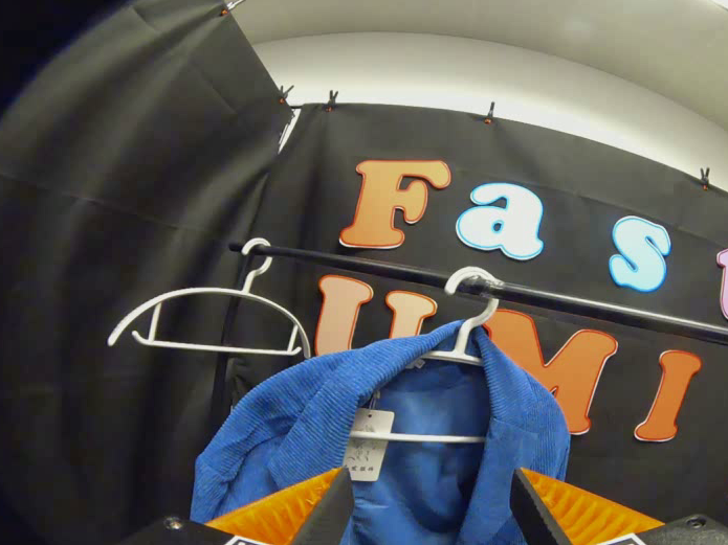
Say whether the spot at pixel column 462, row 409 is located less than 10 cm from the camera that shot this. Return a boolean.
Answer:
false
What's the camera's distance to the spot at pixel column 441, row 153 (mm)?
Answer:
about 912 mm
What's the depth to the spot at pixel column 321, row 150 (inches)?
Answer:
about 40.5 in
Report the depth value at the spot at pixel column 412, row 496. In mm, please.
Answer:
about 292 mm
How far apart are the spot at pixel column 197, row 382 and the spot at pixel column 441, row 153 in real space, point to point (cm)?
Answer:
about 101.3 cm
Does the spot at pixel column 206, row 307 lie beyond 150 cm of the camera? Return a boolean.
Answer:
false
